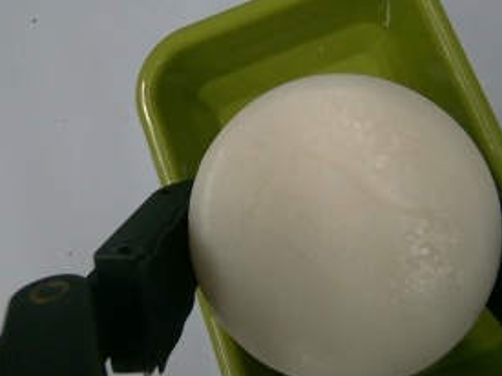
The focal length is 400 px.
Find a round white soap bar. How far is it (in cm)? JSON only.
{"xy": [345, 225], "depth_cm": 7.0}
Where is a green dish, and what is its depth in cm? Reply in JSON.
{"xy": [356, 20], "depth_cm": 12.7}
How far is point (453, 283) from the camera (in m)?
0.069
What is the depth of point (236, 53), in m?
0.124
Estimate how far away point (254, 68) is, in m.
0.132
